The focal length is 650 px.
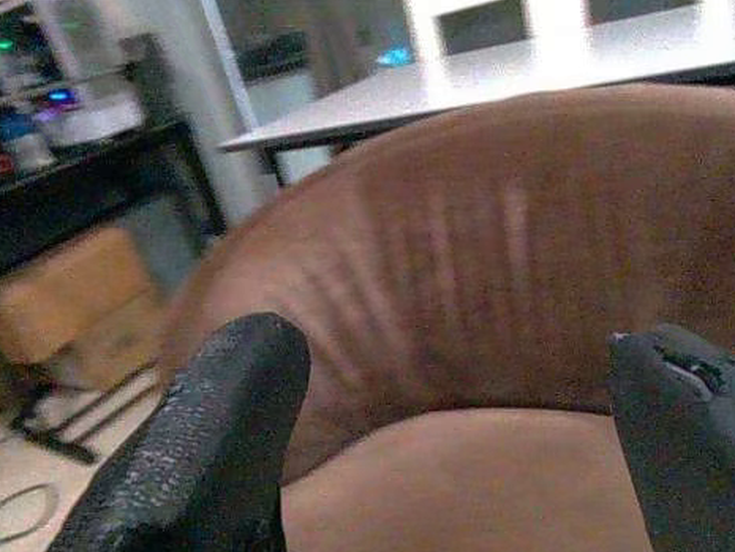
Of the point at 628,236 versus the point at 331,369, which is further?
the point at 331,369

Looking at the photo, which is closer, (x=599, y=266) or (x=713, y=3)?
(x=599, y=266)

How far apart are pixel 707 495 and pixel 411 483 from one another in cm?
65.8

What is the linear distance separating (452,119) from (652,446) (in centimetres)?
77.0

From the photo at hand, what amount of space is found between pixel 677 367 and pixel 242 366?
5.4 cm

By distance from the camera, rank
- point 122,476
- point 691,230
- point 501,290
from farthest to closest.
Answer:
point 501,290
point 691,230
point 122,476

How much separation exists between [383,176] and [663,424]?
0.746 m

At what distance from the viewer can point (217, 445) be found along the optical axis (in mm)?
67

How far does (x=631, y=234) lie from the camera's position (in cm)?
65.4

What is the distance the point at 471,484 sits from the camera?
66.2 cm

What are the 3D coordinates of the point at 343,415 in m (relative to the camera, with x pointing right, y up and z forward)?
(-0.029, -0.174, 0.803)

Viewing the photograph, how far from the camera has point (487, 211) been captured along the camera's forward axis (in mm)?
749

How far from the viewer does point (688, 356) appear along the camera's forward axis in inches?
3.08

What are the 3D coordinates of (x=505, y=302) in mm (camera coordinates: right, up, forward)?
(161, -32, 742)

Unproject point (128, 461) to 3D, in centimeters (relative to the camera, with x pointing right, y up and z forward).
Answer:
(-2.4, -1.8, 6.5)

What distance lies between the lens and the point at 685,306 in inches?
24.28

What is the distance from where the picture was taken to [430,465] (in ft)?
2.354

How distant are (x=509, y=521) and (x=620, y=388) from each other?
55.2 centimetres

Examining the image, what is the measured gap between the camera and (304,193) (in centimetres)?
82.9

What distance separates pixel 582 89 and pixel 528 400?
1.245 ft

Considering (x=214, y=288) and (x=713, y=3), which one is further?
(x=713, y=3)

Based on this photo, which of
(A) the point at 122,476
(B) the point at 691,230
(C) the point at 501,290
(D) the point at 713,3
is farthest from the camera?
(D) the point at 713,3

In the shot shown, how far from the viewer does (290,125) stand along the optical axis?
1119 mm
